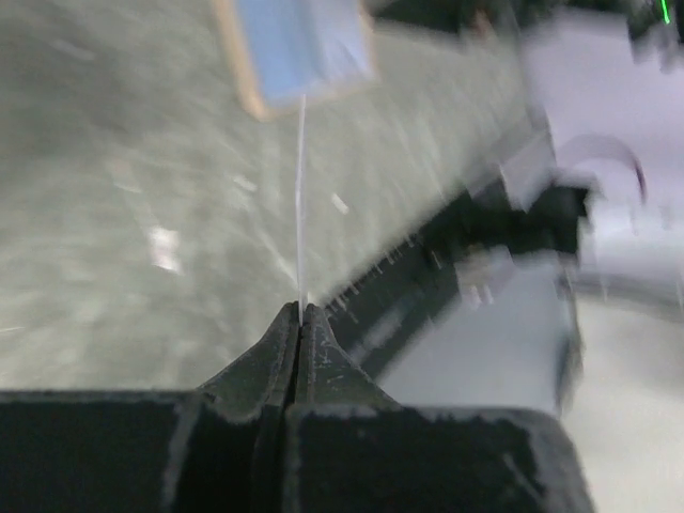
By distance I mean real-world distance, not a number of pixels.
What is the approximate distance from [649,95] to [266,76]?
563mm

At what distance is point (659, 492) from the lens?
1130 millimetres

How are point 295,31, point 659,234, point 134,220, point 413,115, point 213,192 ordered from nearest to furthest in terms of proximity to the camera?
point 134,220 → point 213,192 → point 295,31 → point 659,234 → point 413,115

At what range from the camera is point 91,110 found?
279mm

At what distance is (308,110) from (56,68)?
0.20 m

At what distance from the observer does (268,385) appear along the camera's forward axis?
0.08 m

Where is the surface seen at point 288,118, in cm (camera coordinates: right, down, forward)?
(-4.6, -11.7, 38.9)

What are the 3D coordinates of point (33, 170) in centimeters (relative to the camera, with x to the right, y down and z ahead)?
(-17.9, -5.0, 25.9)

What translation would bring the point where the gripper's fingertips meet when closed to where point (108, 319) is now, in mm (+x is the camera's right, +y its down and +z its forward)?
(-142, 23, 148)

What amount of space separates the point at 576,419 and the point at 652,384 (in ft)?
0.68

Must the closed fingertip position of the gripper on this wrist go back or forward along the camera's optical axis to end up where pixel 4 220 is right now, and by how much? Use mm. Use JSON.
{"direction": "forward", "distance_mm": 102}

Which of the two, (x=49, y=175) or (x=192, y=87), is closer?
(x=49, y=175)

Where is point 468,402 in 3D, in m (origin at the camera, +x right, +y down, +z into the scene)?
(0.178, 0.205, 0.653)

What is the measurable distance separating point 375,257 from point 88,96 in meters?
0.30

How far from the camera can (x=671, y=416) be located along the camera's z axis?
3.217 ft

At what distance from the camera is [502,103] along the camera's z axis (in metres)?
0.66

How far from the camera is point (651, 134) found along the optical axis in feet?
2.20

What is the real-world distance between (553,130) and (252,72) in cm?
58.0

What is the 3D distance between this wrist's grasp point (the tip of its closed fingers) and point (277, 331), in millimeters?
36

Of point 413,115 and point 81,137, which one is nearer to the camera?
point 81,137

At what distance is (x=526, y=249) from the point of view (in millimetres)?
522

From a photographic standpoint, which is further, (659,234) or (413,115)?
(413,115)

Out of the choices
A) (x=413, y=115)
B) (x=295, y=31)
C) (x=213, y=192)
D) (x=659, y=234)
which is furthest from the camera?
(x=413, y=115)

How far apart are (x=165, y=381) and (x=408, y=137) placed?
1.146 feet

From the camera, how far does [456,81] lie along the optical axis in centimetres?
57.0

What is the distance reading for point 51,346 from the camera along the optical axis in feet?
0.90

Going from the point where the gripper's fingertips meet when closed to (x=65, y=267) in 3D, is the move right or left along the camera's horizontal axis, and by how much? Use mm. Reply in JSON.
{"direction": "left", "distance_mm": 158}
